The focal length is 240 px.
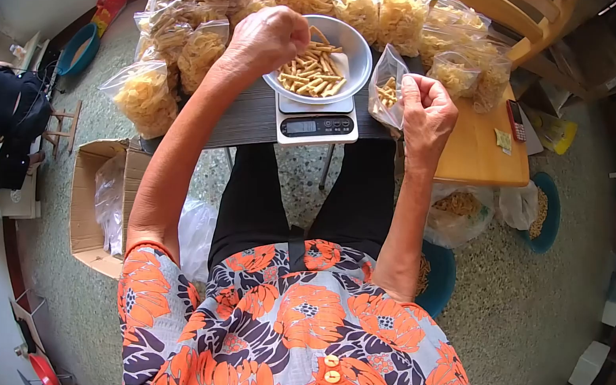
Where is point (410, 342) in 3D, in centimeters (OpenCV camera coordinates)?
(12.1, 17.5, 22.6)

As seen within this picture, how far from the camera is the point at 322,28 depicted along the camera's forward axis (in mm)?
384

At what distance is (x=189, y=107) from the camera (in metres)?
0.223

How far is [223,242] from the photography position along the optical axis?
1.557 feet

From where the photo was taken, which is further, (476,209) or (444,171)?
(476,209)

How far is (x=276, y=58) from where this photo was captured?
0.227m

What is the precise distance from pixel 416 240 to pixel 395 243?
3.3 centimetres

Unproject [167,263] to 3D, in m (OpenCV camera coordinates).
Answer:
(-0.147, 0.073, 0.214)

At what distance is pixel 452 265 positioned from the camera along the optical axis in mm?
813

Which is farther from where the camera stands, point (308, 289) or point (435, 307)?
point (435, 307)

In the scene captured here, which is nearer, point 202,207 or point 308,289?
point 308,289

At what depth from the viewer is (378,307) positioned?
29.7cm

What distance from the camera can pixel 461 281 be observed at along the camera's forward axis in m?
0.940

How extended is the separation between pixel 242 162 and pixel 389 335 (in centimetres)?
50.8

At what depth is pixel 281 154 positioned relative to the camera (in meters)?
0.933

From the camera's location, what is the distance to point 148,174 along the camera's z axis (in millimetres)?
233

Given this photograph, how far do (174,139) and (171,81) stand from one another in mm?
239

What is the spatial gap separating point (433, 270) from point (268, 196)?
750 mm

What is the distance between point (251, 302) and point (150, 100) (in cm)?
34.0

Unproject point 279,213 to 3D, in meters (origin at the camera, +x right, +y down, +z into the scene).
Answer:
(-0.071, 0.053, 0.606)

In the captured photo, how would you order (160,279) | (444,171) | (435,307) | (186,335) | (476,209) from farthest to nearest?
1. (435,307)
2. (476,209)
3. (444,171)
4. (160,279)
5. (186,335)

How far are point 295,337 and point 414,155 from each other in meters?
0.233

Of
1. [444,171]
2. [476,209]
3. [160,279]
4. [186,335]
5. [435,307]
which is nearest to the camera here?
[186,335]
